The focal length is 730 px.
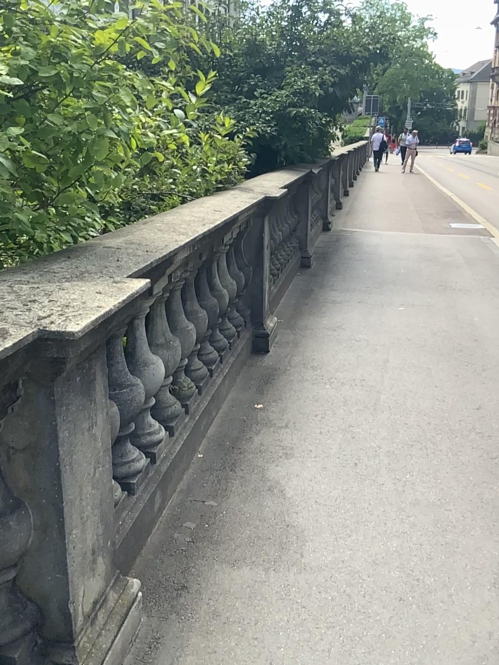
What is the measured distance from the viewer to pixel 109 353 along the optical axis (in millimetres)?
2046

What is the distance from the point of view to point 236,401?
3.90 metres

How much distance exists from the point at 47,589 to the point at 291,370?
8.75 ft

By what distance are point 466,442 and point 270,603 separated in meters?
1.57

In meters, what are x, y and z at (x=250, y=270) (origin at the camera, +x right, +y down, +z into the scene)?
(0.00, -0.39, 4.64)

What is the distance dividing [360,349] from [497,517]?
1970 millimetres

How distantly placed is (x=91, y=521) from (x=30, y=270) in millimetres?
668

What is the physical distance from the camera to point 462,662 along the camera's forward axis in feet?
6.87

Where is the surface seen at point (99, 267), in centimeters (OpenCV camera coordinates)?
(-41, -18, 197)

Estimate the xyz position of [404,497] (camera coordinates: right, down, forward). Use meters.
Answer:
(0.62, 0.66, 2.98)

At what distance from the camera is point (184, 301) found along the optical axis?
129 inches

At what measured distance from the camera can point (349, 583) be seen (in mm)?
2425

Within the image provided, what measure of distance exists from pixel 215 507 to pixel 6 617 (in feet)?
4.02

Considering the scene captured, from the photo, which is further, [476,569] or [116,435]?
[476,569]

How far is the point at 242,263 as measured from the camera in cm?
447

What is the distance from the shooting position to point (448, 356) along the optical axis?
15.2 feet

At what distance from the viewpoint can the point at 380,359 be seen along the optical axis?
179 inches

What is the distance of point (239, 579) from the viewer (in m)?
2.42

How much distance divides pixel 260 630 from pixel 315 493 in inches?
33.8
